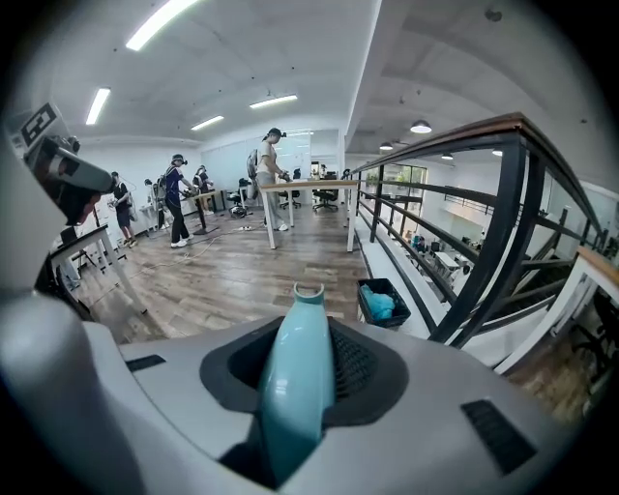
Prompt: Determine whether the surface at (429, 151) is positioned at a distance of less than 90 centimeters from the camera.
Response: yes

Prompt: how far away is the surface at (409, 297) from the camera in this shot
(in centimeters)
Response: 71.6 centimeters

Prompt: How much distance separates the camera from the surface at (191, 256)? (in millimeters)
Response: 1675 millimeters

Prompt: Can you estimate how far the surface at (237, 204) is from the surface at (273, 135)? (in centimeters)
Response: 342.1 centimeters

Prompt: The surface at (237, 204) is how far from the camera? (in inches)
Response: 182.2 inches

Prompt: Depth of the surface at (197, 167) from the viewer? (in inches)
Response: 181.3 inches

